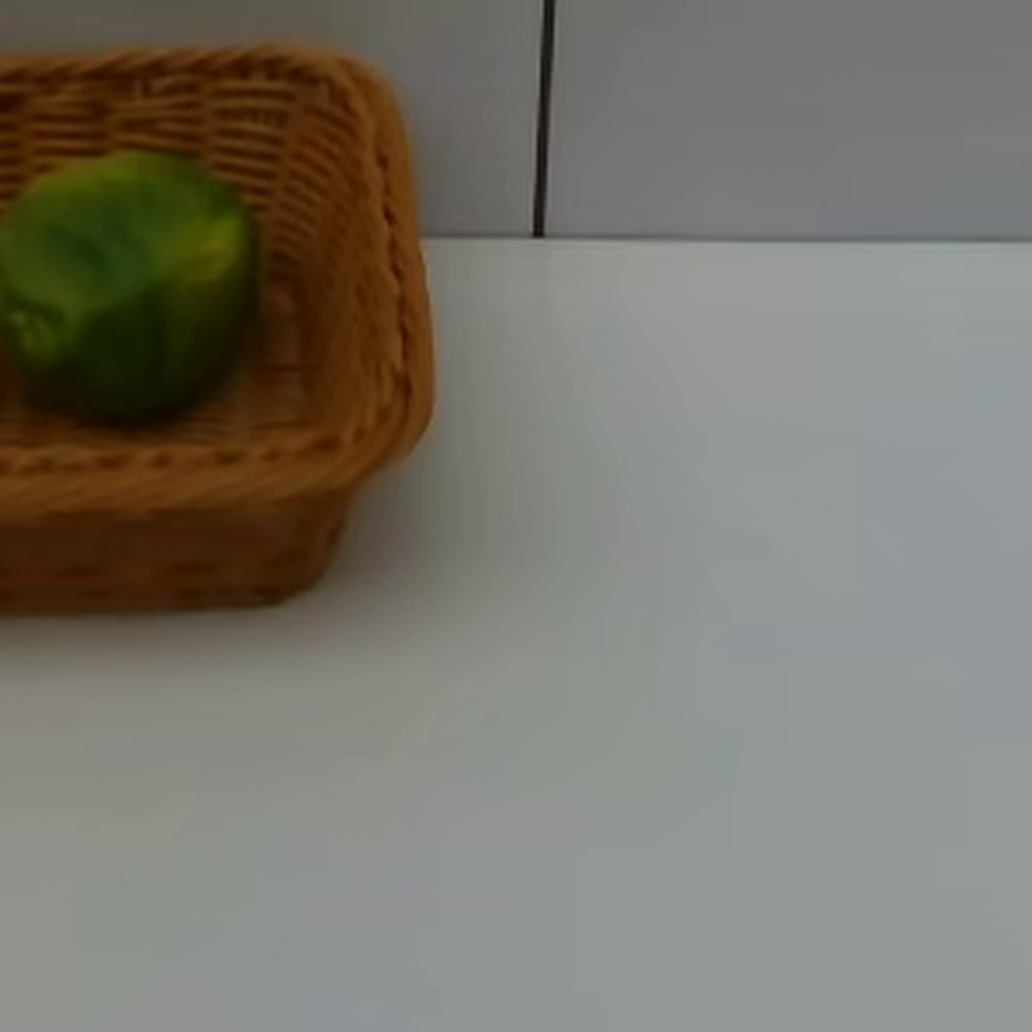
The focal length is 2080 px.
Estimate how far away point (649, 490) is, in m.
0.572
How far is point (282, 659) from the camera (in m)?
0.525
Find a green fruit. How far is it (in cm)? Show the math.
Pixel: (122, 258)
Edge pixels: (122, 154), (122, 420)
Apparent span = 420 − 154 = 266 px
Actual span ≈ 6.6 cm
Depth = focal length × actual span / apparent span = 2080 × 6.6 / 266 = 51.6 cm
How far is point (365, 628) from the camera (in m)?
0.533
